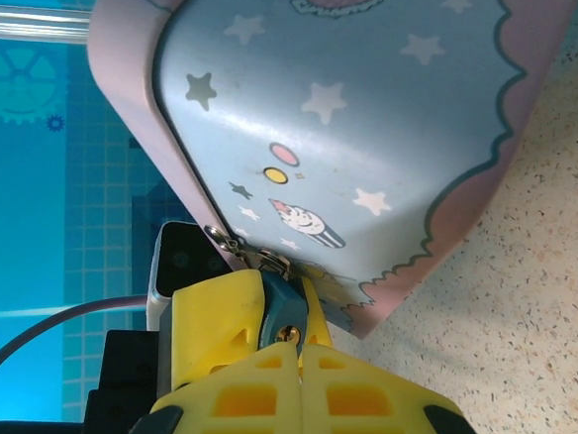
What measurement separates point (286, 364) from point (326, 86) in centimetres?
5.4

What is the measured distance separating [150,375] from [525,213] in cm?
18.1

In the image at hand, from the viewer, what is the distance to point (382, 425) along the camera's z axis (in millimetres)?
58

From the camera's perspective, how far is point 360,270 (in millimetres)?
95

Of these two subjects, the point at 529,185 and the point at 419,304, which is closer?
the point at 529,185

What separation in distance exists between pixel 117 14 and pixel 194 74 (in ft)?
0.055

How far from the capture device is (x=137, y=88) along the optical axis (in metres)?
0.069

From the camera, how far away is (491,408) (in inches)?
7.90

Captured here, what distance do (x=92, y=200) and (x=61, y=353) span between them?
0.856 ft

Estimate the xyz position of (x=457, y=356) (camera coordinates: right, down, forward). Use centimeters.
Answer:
(10.2, 8.4, 23.0)

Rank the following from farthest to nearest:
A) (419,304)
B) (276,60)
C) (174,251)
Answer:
(419,304) > (174,251) > (276,60)

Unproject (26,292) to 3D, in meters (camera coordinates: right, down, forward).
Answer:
(-0.438, 0.127, 0.648)

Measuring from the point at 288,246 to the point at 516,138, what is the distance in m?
0.067

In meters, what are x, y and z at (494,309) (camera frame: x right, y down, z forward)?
(0.107, 0.048, 0.198)

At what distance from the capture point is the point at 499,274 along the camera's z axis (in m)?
0.195

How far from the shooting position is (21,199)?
0.666m

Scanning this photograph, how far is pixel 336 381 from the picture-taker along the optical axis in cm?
7.1

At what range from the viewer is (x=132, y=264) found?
0.685m

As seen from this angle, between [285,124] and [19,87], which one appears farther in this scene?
[19,87]

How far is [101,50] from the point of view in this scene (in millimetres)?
68

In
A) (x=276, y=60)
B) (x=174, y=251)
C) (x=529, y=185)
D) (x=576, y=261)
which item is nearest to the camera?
(x=276, y=60)

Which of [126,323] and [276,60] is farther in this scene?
[126,323]

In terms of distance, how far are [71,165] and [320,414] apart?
74.9 centimetres
